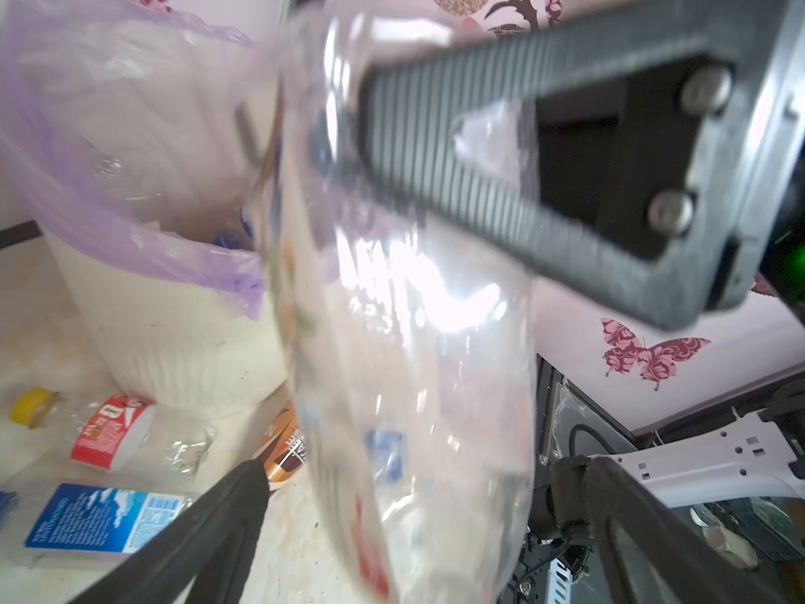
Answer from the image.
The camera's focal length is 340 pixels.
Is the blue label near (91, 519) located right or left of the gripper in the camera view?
left
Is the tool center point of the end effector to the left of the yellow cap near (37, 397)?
no
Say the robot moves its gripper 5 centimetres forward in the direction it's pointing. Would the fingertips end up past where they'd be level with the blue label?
no
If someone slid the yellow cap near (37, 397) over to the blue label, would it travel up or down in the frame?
down
